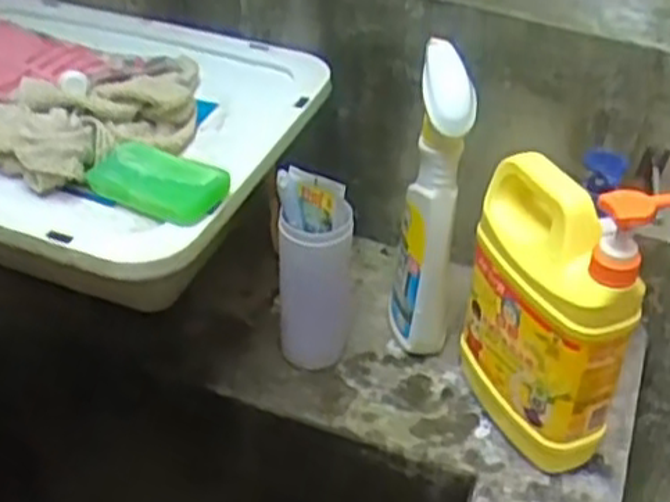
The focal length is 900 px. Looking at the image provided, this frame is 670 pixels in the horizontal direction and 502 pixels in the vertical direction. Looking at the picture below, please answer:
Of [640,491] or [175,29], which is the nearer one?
[175,29]

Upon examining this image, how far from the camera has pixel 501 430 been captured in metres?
0.75

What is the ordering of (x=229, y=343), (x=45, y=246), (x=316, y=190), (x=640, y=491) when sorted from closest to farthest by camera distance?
(x=45, y=246)
(x=316, y=190)
(x=229, y=343)
(x=640, y=491)

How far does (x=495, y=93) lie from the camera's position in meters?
0.80

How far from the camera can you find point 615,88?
0.74m

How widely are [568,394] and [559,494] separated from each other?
0.314 ft

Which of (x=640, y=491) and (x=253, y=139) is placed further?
(x=640, y=491)

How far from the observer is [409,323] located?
797 millimetres

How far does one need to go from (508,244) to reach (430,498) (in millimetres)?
229

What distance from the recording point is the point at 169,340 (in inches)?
31.61

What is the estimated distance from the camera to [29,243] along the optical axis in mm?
626

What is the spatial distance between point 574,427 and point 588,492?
0.187 ft

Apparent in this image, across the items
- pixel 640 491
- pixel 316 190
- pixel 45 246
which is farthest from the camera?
pixel 640 491

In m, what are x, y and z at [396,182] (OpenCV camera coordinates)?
(0.060, -0.068, 0.889)

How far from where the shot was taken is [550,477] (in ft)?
2.35

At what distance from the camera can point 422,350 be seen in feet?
2.67

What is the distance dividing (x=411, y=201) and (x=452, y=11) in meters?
0.17

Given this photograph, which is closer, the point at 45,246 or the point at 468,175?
the point at 45,246

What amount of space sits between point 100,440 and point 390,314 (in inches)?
12.21

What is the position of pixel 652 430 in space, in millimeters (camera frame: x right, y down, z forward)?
(332, 188, 948)

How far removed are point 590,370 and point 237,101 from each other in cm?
42.2

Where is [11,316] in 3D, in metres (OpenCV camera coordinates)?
(-0.299, 0.061, 0.827)

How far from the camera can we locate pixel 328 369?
79.8 centimetres
